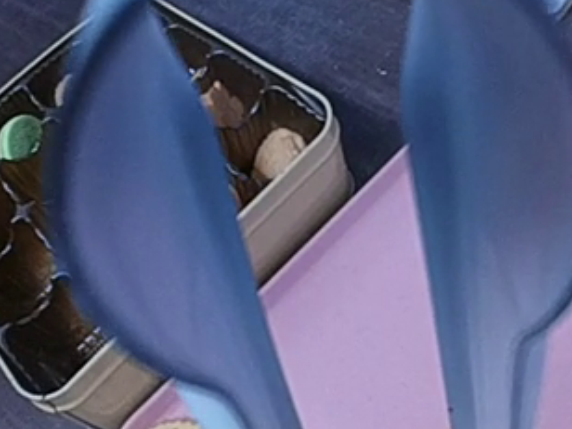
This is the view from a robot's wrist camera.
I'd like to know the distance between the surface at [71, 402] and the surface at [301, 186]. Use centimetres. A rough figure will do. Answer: 13 cm
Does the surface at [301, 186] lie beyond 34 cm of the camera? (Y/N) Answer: N
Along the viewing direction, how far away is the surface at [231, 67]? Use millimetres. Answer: 311 mm
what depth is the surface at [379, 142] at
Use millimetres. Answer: 325 mm
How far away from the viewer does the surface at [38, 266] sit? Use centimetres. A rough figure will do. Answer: 29 cm
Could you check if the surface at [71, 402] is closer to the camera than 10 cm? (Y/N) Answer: N
